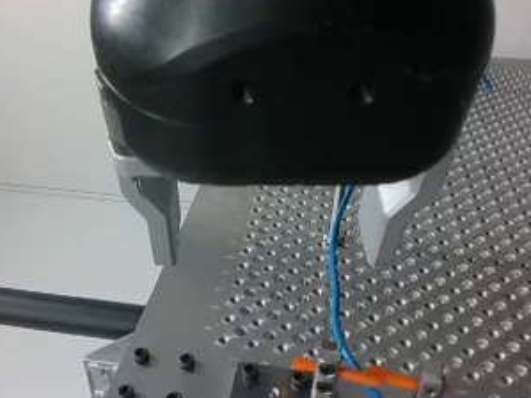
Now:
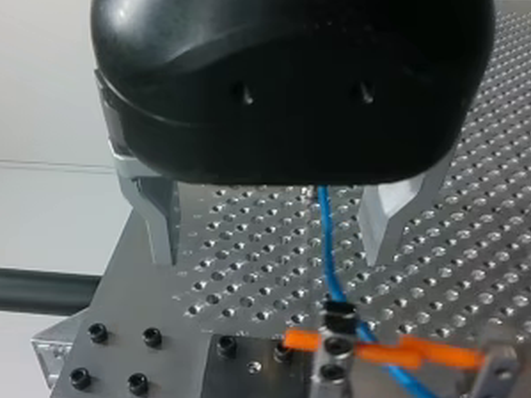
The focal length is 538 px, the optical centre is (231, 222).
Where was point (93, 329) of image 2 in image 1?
[137, 352]
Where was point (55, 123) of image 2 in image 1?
[96, 154]
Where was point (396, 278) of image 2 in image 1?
[403, 321]
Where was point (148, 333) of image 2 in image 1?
[183, 358]
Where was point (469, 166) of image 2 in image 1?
[477, 220]
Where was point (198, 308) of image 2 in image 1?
[226, 338]
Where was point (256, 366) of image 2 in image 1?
[275, 392]
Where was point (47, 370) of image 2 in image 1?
[94, 388]
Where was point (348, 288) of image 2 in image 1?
[359, 328]
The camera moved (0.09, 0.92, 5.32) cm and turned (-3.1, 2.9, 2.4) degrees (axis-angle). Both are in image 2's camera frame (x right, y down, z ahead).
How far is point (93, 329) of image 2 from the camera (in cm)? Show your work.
In image 1: (137, 352)
Lens distortion: small
Corrected for the turn = (137, 352) rotated by (3.1, -2.9, -2.4) degrees = (115, 327)
Parallax in x = 115 − 93 = 22 px
Pixels from centre = 115 − 231 = -116 px
Depth = (focal length × move right − pixels from centre × move ahead) / parallax = (538 × 0.09 − (-116) × 5.32) / 22 = (48.42 − (-617.12)) / 22 = 665.54 / 22 = 30.3 cm
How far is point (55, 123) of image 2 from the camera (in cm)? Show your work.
In image 1: (96, 154)
Lens distortion: small
Corrected for the turn = (96, 154) rotated by (3.1, -2.9, -2.4) degrees = (62, 129)
Parallax in x = 62 − 55 = 7 px, too small to triangulate
Depth ≈ 155.5 cm
